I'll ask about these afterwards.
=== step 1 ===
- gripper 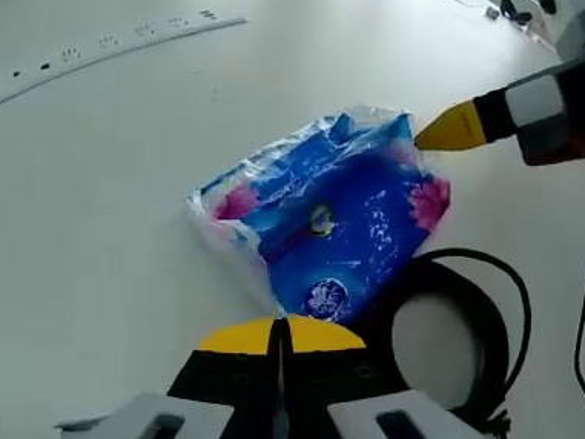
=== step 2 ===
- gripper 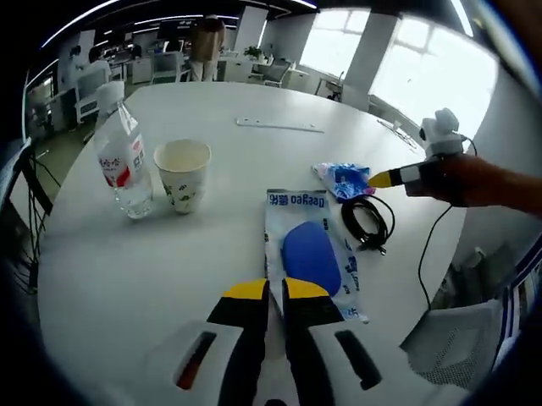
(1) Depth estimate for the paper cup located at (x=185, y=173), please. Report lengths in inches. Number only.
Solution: 6.6
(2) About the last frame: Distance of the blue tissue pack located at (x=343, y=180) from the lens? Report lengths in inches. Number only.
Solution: 14.0
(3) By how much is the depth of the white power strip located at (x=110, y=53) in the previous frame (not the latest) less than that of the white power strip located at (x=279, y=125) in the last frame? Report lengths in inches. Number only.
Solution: 9.9
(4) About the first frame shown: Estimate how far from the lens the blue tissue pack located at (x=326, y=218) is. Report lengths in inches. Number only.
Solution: 6.2
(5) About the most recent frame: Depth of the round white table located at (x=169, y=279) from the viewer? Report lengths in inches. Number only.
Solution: 6.2
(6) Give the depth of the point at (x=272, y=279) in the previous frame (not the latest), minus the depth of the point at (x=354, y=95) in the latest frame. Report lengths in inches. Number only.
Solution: -46.5
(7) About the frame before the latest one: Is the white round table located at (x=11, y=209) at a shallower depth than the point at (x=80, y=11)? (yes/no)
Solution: Yes.
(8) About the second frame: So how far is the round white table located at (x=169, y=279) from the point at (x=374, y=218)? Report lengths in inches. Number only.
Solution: 14.0
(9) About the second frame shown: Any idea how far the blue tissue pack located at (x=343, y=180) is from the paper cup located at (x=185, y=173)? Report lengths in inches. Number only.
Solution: 11.9
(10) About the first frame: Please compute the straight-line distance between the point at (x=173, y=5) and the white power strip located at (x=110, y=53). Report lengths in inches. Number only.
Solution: 5.5
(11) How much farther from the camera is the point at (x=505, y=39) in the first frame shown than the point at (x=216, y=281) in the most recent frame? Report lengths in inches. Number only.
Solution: 19.2
